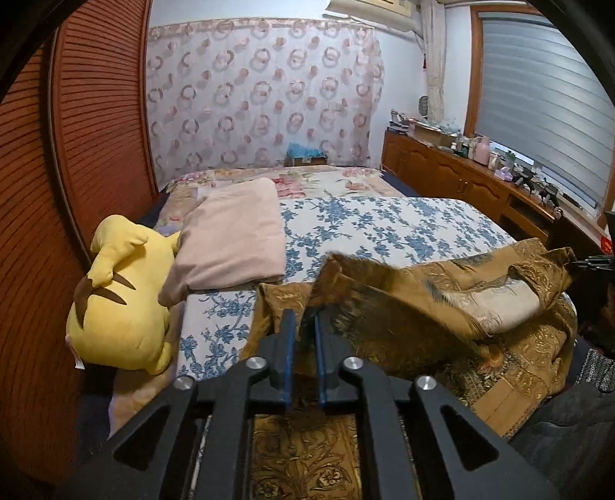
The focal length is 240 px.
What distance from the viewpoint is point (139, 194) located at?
2.893ft

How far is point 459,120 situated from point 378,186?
1.29 m

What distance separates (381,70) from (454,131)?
0.92m

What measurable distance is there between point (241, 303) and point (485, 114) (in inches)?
91.13

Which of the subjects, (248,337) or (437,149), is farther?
(437,149)

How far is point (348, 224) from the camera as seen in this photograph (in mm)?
405

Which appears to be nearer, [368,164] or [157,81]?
[157,81]

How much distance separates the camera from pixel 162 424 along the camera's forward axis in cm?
4.6

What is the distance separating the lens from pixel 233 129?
71.23 inches

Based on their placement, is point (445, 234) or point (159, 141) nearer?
point (445, 234)

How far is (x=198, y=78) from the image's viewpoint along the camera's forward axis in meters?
1.43

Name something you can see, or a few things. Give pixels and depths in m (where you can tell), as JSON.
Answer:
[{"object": "folded pink cloth", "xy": [235, 235], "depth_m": 0.310}, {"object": "window blind", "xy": [547, 111]}, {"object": "wooden sideboard", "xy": [454, 177], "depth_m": 1.447}, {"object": "yellow plush toy", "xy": [119, 300], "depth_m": 0.328}, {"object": "bed", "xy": [385, 227], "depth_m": 0.407}, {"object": "gold-brown patterned cloth", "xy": [420, 308]}]

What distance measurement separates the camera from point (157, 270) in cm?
46.9

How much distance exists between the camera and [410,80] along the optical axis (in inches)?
73.20

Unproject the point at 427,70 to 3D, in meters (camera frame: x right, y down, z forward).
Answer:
(1.195, -1.791, 1.613)

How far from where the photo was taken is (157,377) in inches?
14.30

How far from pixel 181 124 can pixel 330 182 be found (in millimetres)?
1428

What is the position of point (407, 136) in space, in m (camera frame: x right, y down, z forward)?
(0.938, -1.062, 1.894)
